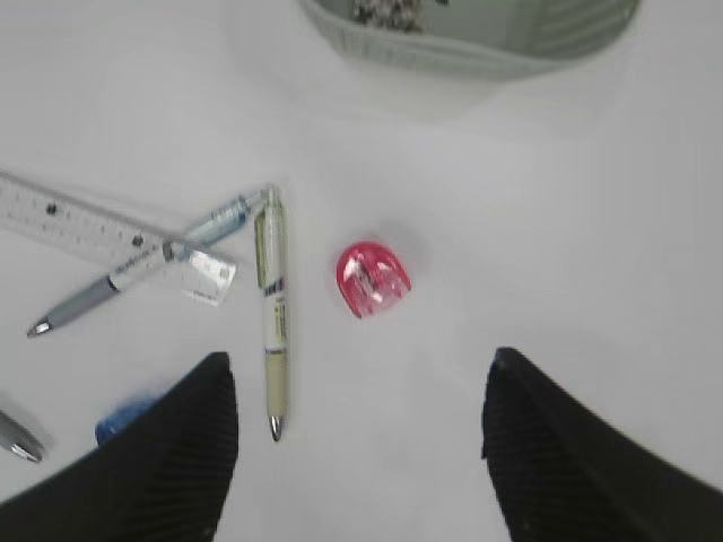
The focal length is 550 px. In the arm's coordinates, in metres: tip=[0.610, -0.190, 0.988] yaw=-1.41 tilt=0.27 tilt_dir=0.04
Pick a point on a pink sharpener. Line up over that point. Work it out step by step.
Pink sharpener: at (373, 279)
Where the gripper would land: (340, 240)
Offset right in the image ≈ 0.017 m
Offset up in the image ≈ -0.019 m
Image right, in the arm's axes = (cos(yaw), sin(yaw)) = (cos(-1.41), sin(-1.41)) = (0.160, -0.987)
Image up, in the arm's axes = (-sin(yaw), cos(yaw)) = (0.987, 0.160)
Move = offset right * image right + offset up * image up = 0.017 * (0.160, -0.987) + (-0.019) * (0.987, 0.160) = (-0.016, -0.020) m
Target = tip + move = (0.610, -0.190) + (-0.016, -0.020) = (0.594, -0.210) m
Distance to move = sqrt((-0.016)^2 + (-0.020)^2) = 0.026 m
Lined up before moving (within 0.02 m)? 0.026 >= 0.02, so no
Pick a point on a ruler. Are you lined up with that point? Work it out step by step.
Ruler: at (107, 237)
Where the gripper would land: (340, 240)
Offset right in the image ≈ -0.127 m
Offset up in the image ≈ 0.003 m
Image right, in the arm's axes = (cos(yaw), sin(yaw)) = (cos(-1.41), sin(-1.41)) = (0.160, -0.987)
Image up, in the arm's axes = (-sin(yaw), cos(yaw)) = (0.987, 0.160)
Move = offset right * image right + offset up * image up = -0.127 * (0.160, -0.987) + 0.003 * (0.987, 0.160) = (-0.017, 0.126) m
Target = tip + move = (0.610, -0.190) + (-0.017, 0.126) = (0.593, -0.064) m
Distance to move = sqrt((-0.017)^2 + 0.126^2) = 0.127 m
Lined up (within 0.02 m)? 0.127 >= 0.02, so no
